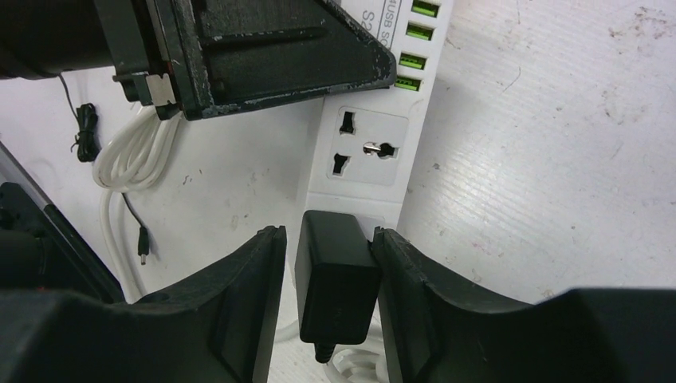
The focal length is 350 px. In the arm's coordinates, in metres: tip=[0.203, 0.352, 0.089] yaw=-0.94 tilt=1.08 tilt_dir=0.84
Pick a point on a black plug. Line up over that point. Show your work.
Black plug: at (339, 275)
Where the gripper would land: (328, 233)
Error right in the image ≈ 0.012 m
Error up in the image ≈ -0.016 m
Image right, in the arm's axes = (cos(yaw), sin(yaw)) = (cos(-0.94), sin(-0.94)) = (0.590, -0.808)
Image up, in the arm's axes = (-sin(yaw), cos(yaw)) = (0.808, 0.590)
Move = error right × image right + error up × image up = 0.012 × (0.590, -0.808) + (-0.016) × (0.808, 0.590) = (-0.006, -0.019) m
Target = tip + move = (0.203, 0.352) + (-0.006, -0.019) = (0.197, 0.333) m
Length of the move = √((-0.006)² + (-0.019)²) = 0.01992 m
Lined up already (within 0.02 m)? 0.01992 < 0.02, so yes
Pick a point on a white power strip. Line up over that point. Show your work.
White power strip: at (364, 132)
Where the gripper would land: (328, 233)
Error right in the image ≈ 0.015 m
Error up in the image ≈ 0.045 m
Image right, in the arm's axes = (cos(yaw), sin(yaw)) = (cos(-0.94), sin(-0.94)) = (0.590, -0.808)
Image up, in the arm's axes = (-sin(yaw), cos(yaw)) = (0.808, 0.590)
Move = error right × image right + error up × image up = 0.015 × (0.590, -0.808) + 0.045 × (0.808, 0.590) = (0.045, 0.014) m
Target = tip + move = (0.203, 0.352) + (0.045, 0.014) = (0.248, 0.366) m
Length of the move = √(0.045² + 0.014²) = 0.047 m
Lined up already (within 0.02 m)? 0.047 ≥ 0.02, so no
